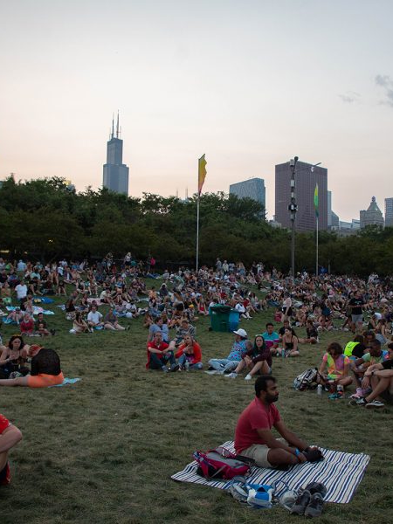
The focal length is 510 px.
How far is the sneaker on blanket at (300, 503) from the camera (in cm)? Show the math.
Edge pixels: (306, 490), (296, 514)
Actual span ≈ 22.2 cm
Span in the image = √((306 - 296)² + (514 - 490)²) = 26 px
Distance = focal length · actual span / span in the image = 510 · 22.2 / 26 = 435.5 cm
